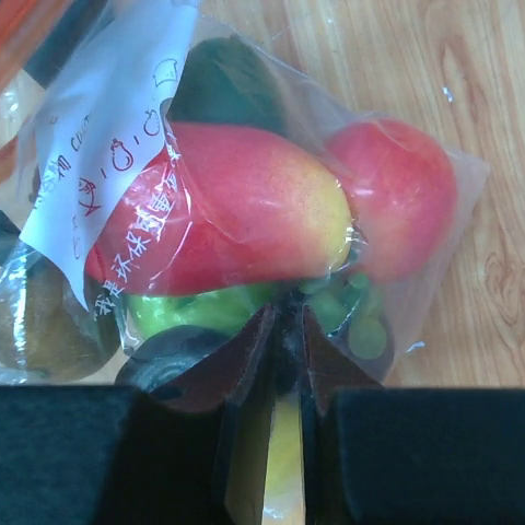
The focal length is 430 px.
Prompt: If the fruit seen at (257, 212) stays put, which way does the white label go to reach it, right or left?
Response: Right

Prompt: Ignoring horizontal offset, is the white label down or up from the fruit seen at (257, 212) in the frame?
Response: Up

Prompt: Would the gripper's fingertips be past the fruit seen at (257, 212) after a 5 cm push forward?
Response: Yep

